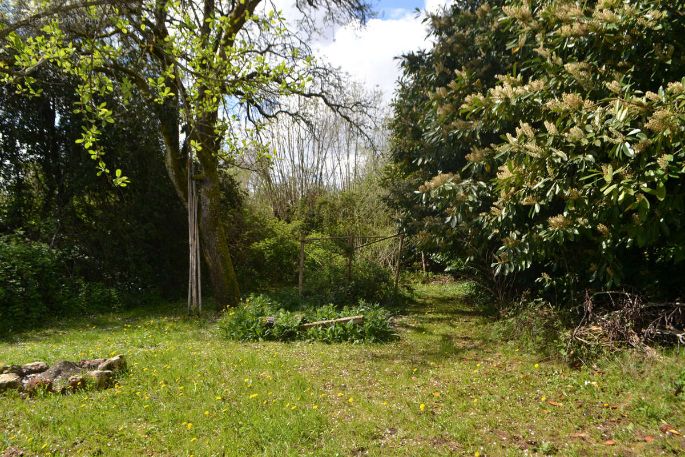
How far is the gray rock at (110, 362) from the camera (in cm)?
399.2
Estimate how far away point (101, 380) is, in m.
3.711
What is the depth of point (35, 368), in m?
3.941
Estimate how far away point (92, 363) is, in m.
4.051
